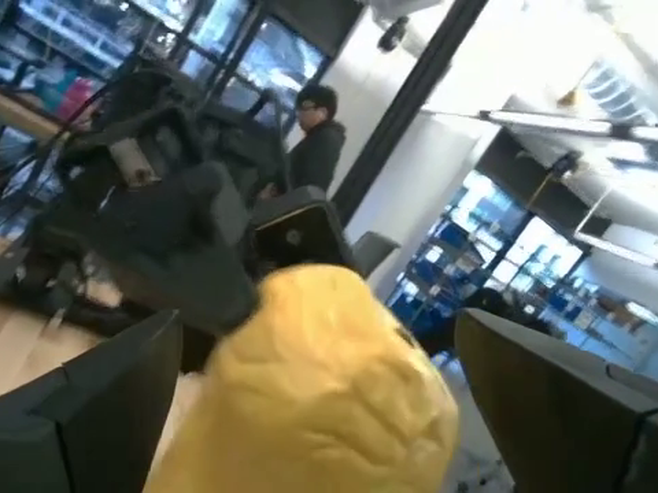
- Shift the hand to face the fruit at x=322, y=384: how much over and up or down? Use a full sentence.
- Relative to where the gripper currently aims, the fruit at x=322, y=384 lies 0.0 inches left and 0.5 inches down.
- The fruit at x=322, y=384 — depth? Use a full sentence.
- From where the picture was taken, the fruit at x=322, y=384 is about 4.3 inches away.
